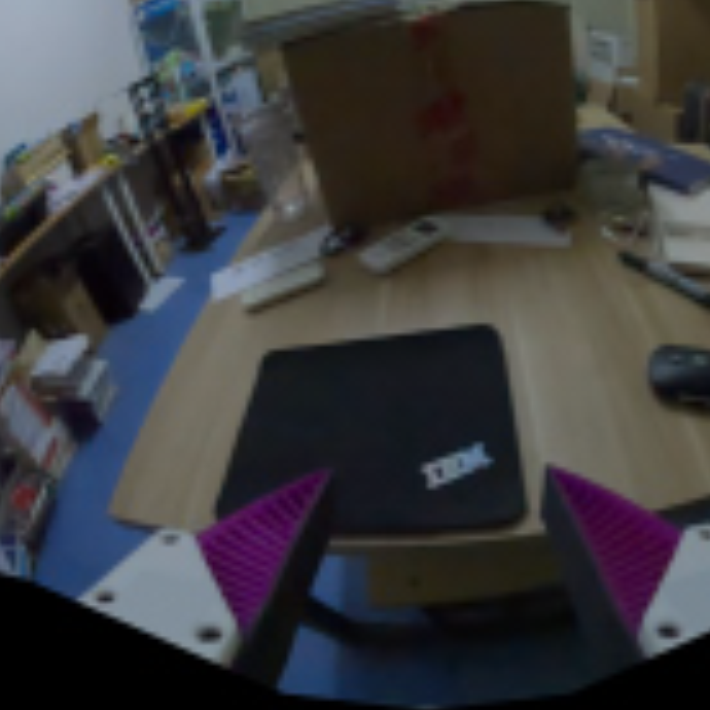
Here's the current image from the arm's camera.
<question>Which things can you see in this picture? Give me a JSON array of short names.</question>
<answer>["black mat", "wooden desk", "cardboard box", "black computer mouse", "white remote control", "pen", "gripper fingers", "blue floor"]</answer>
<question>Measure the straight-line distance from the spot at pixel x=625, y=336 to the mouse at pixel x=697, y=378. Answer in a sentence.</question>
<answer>From the spot at pixel x=625, y=336 to the mouse at pixel x=697, y=378 it is 10.2cm.</answer>
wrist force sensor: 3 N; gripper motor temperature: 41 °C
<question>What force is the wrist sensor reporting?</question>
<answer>It reports 3 N.</answer>
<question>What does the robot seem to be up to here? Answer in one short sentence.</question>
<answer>The open gripper seems to be reaching toward the black mat on the desk, perhaps to handle it or put something on it.</answer>
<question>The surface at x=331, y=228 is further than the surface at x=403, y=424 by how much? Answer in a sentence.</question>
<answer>The depth of the surface at x=331, y=228 minus the depth of the surface at x=403, y=424 comes out to 32.5cm.</answer>
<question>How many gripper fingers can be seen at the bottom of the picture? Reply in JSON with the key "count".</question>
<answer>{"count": 2}</answer>
